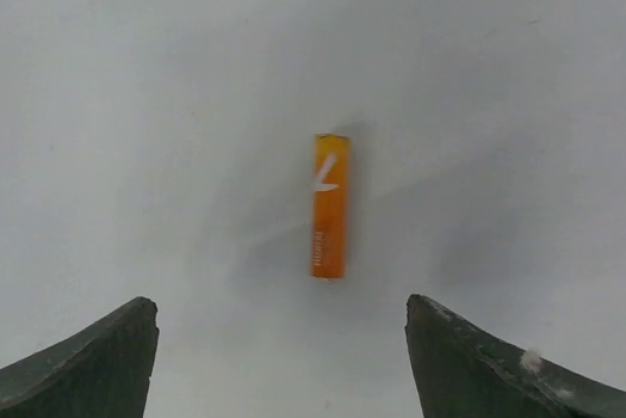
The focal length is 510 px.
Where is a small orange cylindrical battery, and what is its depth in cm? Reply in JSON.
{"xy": [332, 143], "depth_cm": 15.8}
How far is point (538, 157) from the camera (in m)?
0.152
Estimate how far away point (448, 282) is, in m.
0.159
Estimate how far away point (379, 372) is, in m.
0.164
